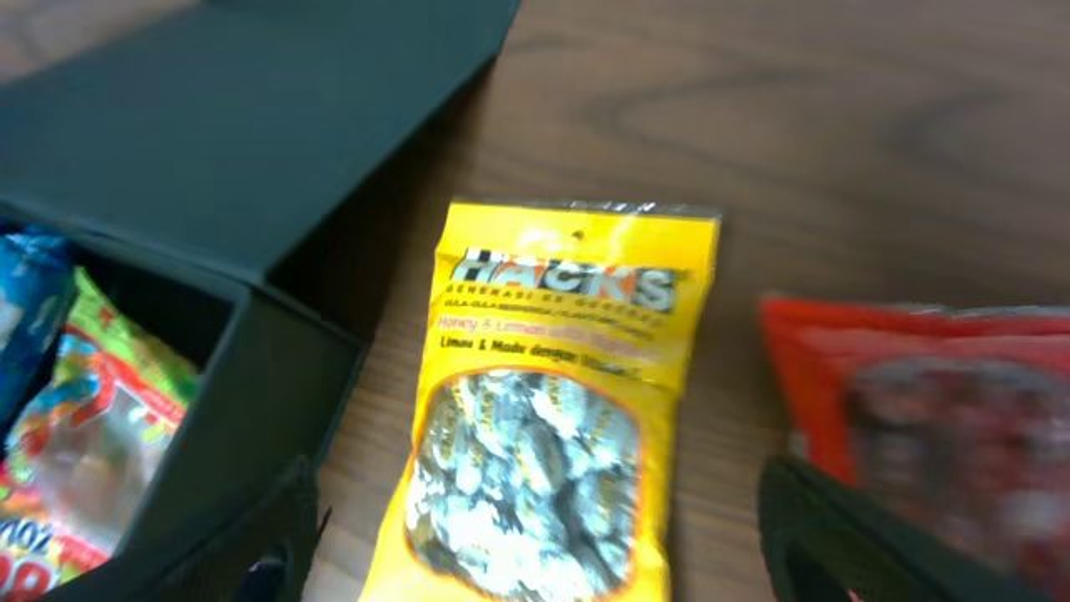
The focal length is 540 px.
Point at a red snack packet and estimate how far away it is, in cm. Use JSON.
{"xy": [927, 387], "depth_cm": 17.1}
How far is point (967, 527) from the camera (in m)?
0.16
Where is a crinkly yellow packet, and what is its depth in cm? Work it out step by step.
Position in the image: (529, 509)
Endpoints: (418, 389), (672, 423)
Apparent span = √((672 - 418)² + (423 - 389)²) = 256 px
Real span ≈ 9.5 cm
Distance from the camera = focal length · real span / apparent span = 540 · 9.5 / 256 = 20.0 cm
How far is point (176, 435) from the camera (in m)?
0.15
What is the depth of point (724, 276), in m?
0.23
